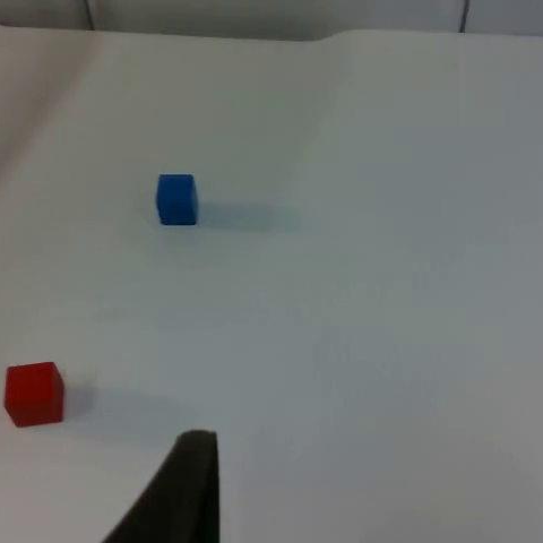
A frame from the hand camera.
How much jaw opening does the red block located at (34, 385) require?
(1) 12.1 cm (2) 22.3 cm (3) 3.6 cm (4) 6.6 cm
3
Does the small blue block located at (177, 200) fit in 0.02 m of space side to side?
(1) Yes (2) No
2
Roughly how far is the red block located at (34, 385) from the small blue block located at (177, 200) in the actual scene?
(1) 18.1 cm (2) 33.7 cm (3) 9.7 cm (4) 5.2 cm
1
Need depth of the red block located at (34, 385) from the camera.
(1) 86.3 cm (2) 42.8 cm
2
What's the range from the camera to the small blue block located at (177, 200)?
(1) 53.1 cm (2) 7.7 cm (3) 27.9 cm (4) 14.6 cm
1
